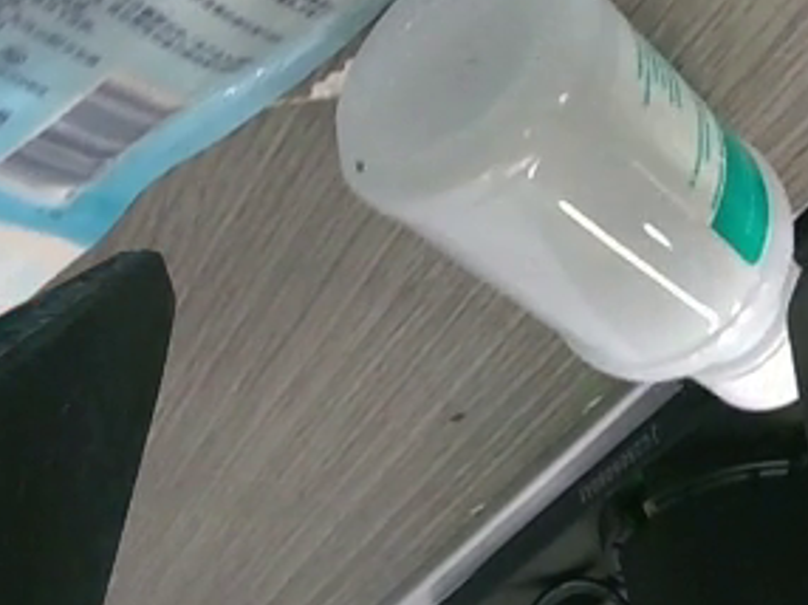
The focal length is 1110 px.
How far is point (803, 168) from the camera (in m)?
0.22
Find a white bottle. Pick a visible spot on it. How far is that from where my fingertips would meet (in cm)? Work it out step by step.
Where the fingertips would meet: pixel (475, 278), depth ≈ 14.9 cm
White bottle: pixel (512, 120), depth ≈ 14.7 cm
Forward = object depth - fingertip depth = 14.7 - 14.9 = -0.2 cm
Right of the fingertips ≈ 0.5 cm
Down from the fingertips ≈ -2.1 cm
Distance = sqrt(forward^2 + right^2 + down^2) = sqrt((-0.2)^2 + 0.5^2 + (-2.1)^2) = 2.2 cm
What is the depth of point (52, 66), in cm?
15.7
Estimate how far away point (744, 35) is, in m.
0.19
